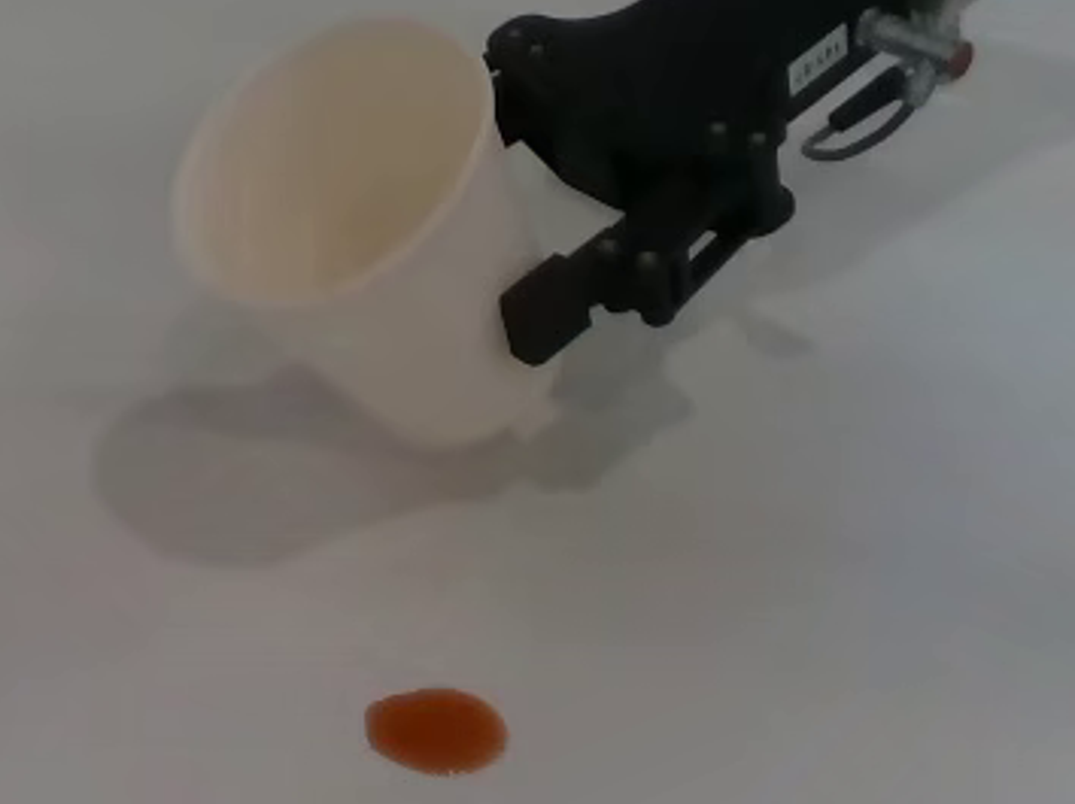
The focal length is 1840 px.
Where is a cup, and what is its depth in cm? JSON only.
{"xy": [329, 222], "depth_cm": 42.6}
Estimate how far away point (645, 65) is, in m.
0.410
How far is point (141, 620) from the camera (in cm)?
38.8
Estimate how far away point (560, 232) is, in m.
0.538
